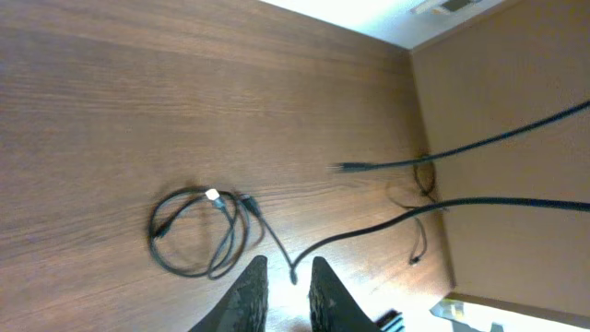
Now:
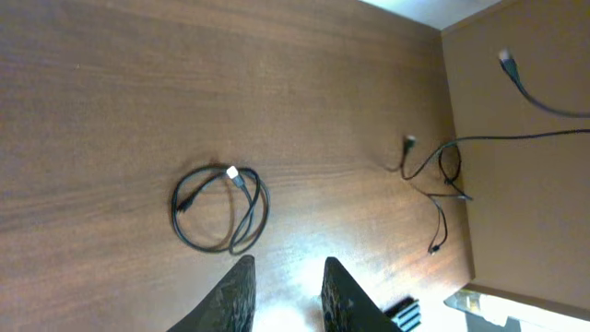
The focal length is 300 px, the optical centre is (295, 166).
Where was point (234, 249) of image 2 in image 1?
[213, 273]
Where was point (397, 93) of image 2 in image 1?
[371, 110]
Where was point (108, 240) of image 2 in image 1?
[81, 272]
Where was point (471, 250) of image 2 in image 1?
[451, 259]
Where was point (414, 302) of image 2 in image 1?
[398, 314]
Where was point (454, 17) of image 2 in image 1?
[421, 38]
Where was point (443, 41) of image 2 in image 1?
[413, 59]
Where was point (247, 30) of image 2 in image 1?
[222, 55]
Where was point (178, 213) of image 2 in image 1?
[155, 239]
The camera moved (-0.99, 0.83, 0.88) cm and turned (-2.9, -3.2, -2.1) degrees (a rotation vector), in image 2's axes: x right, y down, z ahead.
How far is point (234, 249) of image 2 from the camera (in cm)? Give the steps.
In image 1: (213, 273)
Lens distortion: small
With the camera's turn undone = (213, 273) rotated by (2.9, 3.2, 2.1) degrees = (228, 252)
Disparity in x = 228 - 234 = -6 px, too small to triangulate
Depth: about 47.4 cm
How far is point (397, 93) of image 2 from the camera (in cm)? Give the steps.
In image 1: (371, 110)
Lens distortion: small
With the camera's turn undone = (371, 110) rotated by (2.9, 3.2, 2.1) degrees = (392, 96)
Disparity in x = 392 - 397 = -5 px, too small to triangulate
Depth: about 78.4 cm
